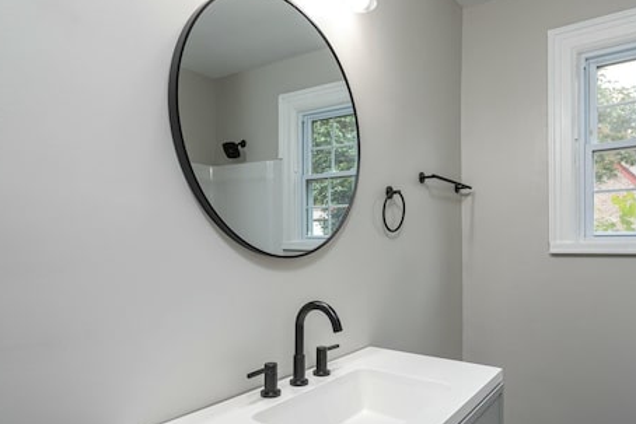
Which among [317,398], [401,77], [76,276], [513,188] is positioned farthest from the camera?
[513,188]

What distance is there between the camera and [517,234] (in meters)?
2.20

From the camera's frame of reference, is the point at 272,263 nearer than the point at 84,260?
No

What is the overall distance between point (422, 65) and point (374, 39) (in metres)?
0.43

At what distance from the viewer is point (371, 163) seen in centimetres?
163

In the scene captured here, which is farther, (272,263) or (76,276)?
(272,263)

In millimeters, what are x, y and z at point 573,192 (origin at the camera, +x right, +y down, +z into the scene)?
(1314, -101, 2035)

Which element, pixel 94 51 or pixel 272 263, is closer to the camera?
pixel 94 51

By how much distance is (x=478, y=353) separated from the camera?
7.51 ft

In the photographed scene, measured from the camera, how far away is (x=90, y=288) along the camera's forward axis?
84 cm

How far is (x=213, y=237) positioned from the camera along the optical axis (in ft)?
3.50

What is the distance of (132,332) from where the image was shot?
895 mm

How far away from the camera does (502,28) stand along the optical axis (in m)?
2.33

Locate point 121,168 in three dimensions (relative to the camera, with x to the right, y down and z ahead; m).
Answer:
(-0.39, -0.09, 0.91)

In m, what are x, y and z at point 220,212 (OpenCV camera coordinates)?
(-0.24, 0.00, 1.07)

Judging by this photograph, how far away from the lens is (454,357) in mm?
2259

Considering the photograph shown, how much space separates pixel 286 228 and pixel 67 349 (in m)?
0.62

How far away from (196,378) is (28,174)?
0.55 m

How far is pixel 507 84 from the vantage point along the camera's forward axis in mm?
2281

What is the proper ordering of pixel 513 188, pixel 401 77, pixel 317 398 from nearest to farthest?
pixel 317 398
pixel 401 77
pixel 513 188

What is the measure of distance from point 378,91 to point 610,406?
1871 millimetres

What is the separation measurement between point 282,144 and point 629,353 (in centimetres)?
191

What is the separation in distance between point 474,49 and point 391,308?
1.64 meters
